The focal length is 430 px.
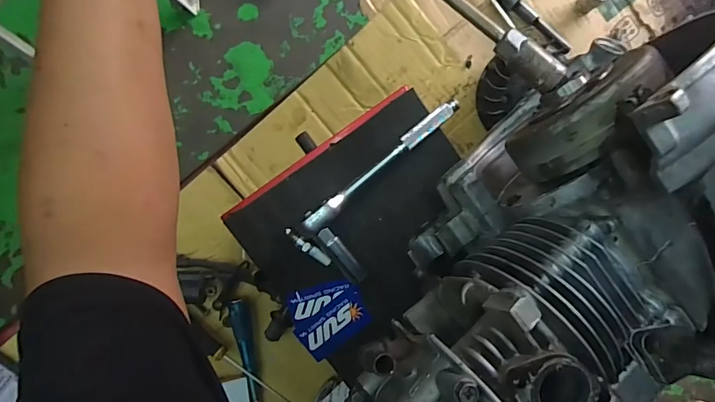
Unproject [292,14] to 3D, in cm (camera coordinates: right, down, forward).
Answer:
(-18.4, -52.5, 126.6)

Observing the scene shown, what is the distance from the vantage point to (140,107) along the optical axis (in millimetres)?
277

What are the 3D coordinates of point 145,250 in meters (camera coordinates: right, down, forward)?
(-0.133, 0.031, 0.272)

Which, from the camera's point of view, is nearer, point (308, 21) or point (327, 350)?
point (327, 350)

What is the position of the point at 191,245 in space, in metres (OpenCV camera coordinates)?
(-0.222, 0.061, 0.577)

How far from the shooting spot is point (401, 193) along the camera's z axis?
1.422 ft

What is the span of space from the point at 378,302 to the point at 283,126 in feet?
0.90

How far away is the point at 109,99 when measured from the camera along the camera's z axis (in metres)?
0.27

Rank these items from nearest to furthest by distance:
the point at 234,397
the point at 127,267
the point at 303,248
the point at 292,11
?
the point at 127,267 → the point at 303,248 → the point at 234,397 → the point at 292,11

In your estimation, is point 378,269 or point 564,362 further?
point 378,269

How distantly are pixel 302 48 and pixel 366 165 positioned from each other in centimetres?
95.1

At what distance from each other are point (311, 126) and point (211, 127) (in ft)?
2.58

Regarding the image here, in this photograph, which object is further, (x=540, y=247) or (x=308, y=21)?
(x=308, y=21)

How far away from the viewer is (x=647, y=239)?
0.25 meters

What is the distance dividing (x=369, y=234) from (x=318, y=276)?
0.07m

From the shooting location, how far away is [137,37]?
0.28m

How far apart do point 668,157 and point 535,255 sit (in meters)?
0.08

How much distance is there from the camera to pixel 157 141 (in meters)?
0.29

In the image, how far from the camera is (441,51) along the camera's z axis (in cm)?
57.0

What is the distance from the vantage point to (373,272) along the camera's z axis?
43.0cm

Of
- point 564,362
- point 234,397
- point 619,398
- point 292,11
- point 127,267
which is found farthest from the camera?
point 292,11

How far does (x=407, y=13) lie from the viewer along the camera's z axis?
1.846 ft

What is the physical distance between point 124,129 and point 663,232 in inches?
13.00
